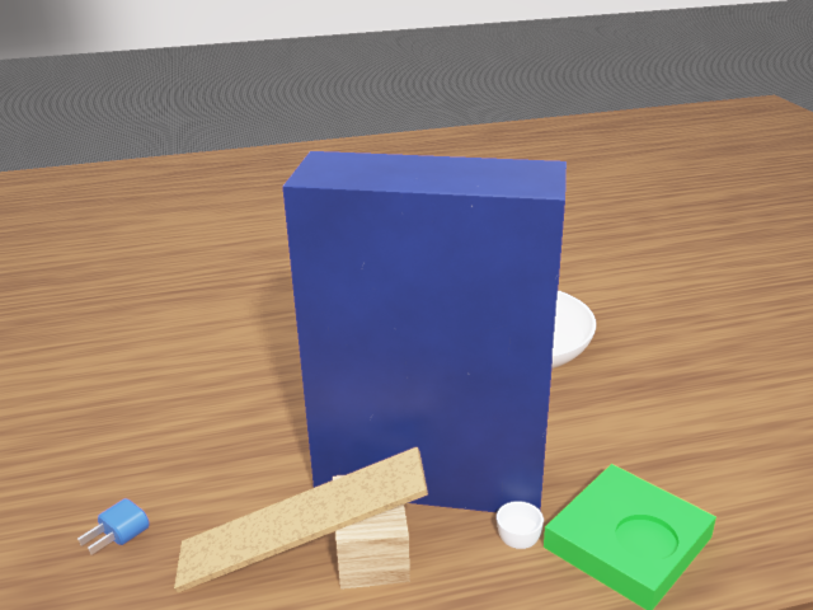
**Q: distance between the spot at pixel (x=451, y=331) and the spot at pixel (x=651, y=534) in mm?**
194

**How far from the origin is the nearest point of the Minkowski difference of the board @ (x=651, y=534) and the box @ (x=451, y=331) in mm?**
18

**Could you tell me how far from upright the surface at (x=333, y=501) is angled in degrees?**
69

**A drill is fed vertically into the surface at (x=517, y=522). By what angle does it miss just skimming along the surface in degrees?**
88

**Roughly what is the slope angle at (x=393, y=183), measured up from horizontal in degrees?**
1

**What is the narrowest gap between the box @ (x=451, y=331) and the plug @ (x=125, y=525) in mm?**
117

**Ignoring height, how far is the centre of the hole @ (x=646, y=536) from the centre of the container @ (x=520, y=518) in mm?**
83

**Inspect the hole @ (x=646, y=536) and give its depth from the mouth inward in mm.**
5

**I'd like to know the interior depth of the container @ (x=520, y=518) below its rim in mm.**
11

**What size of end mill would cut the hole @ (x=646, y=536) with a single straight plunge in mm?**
40

